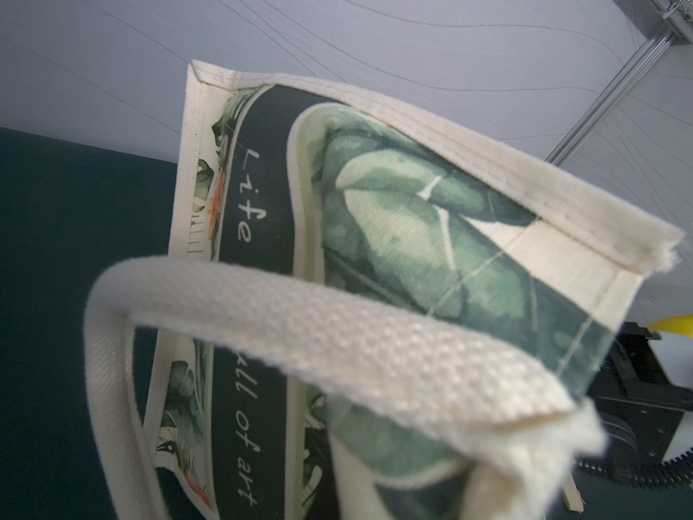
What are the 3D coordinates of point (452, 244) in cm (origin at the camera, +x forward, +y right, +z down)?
(6.8, 2.6, -0.4)

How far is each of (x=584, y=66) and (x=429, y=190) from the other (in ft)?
2.700

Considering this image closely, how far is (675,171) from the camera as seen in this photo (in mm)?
584

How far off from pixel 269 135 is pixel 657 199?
2.882 ft

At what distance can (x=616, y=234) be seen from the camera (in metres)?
0.063

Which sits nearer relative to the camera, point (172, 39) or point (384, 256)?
point (384, 256)

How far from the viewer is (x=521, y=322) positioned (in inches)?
2.43

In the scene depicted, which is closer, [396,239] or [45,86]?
[396,239]

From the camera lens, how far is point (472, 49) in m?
0.526

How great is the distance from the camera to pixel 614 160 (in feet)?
2.228

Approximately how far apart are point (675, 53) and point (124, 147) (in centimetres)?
115.4

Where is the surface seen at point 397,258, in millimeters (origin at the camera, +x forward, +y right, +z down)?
(69, 12, 0)

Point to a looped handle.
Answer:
[309, 323]

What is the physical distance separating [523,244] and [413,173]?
0.031m

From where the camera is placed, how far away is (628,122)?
662 mm

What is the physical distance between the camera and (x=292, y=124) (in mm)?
104

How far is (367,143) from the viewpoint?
8.2 centimetres

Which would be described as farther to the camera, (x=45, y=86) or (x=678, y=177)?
(x=678, y=177)
